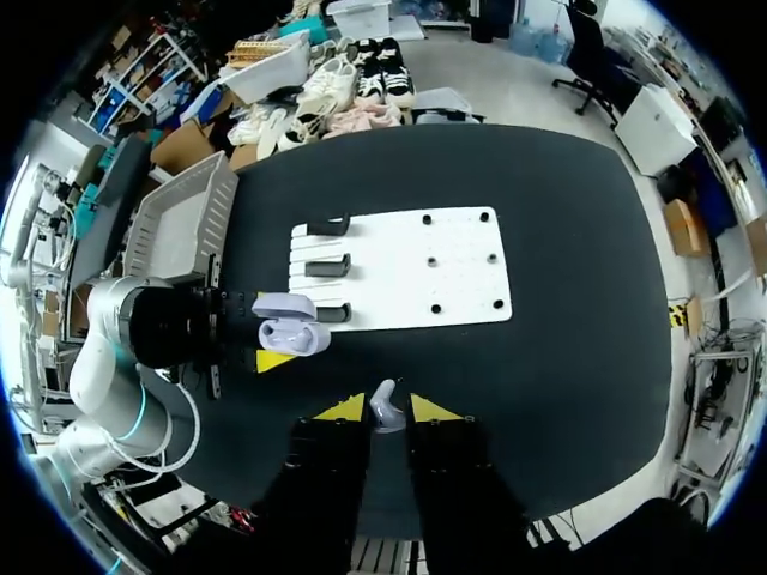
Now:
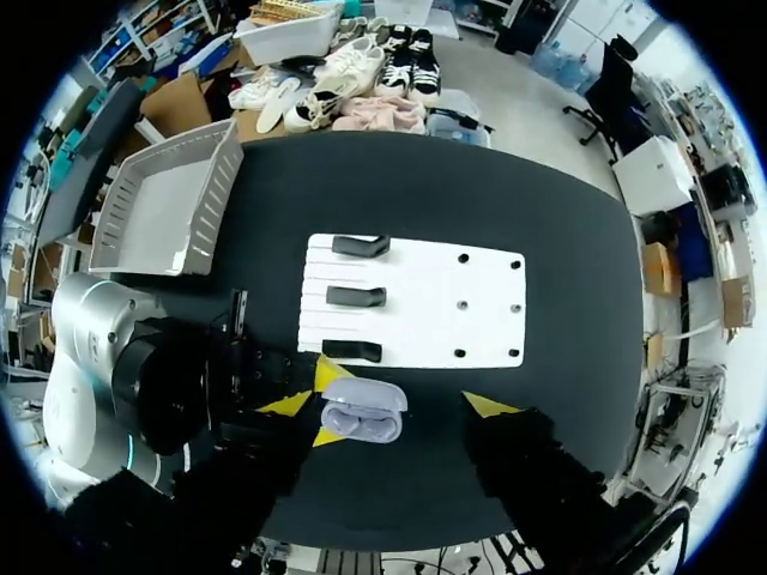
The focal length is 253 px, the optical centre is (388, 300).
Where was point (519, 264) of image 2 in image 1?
[487, 215]
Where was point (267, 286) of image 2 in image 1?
[264, 276]
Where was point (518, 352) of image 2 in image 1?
[502, 303]
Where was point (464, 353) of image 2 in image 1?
[439, 309]
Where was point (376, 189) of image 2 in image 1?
[345, 180]
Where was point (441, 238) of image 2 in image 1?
[408, 208]
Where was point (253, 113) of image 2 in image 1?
[252, 146]
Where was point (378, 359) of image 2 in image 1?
[347, 317]
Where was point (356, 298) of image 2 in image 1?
[331, 270]
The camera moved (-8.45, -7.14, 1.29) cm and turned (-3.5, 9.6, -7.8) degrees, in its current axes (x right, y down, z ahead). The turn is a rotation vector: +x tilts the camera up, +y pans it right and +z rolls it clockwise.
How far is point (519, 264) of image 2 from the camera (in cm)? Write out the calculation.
Match in image 1: (487, 215)
Lens distortion: too large to triangulate
Estimated depth ≈ 31.4 cm
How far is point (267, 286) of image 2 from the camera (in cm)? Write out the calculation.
Match in image 1: (264, 276)
Lens distortion: too large to triangulate
Estimated depth ≈ 30.9 cm
